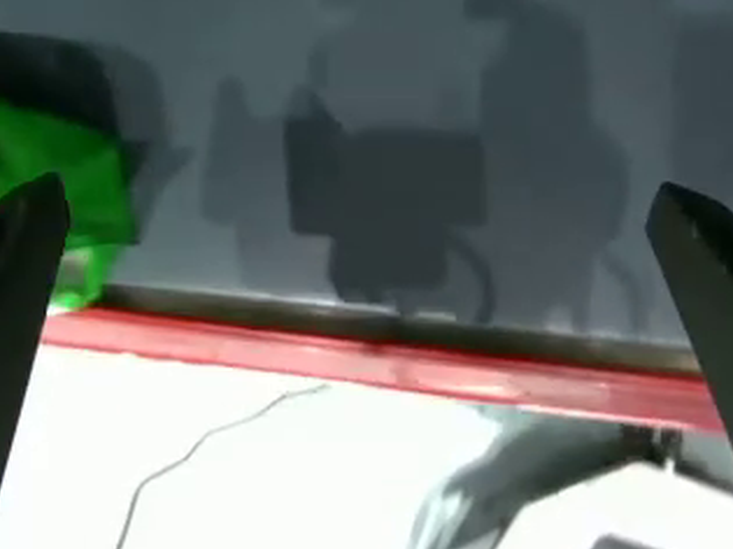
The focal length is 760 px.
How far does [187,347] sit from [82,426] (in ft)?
0.204

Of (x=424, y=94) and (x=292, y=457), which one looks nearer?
(x=424, y=94)

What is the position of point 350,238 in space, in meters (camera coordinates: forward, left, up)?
(0.243, 0.005, 0.012)

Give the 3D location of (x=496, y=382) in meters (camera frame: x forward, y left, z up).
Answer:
(0.241, -0.040, -0.033)

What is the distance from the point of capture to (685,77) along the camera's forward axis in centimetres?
24.0

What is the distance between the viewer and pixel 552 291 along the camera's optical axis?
241 mm

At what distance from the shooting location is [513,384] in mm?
241

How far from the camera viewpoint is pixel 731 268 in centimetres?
11.2

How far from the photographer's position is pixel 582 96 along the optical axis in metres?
0.241

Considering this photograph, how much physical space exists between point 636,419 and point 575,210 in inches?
2.62

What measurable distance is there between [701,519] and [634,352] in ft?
0.186

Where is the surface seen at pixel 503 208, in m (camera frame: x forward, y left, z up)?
(0.242, -0.042, 0.021)

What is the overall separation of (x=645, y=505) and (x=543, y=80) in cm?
13.6

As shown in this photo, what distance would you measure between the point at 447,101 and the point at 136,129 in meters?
0.102

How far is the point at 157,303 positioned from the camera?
0.250 meters

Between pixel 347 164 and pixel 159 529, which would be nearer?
pixel 347 164

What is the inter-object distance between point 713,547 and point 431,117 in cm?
15.9

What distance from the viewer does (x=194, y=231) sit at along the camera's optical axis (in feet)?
0.806

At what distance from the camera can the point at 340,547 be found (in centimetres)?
35.1

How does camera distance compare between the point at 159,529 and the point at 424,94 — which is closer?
the point at 424,94

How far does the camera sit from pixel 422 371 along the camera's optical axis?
242 mm
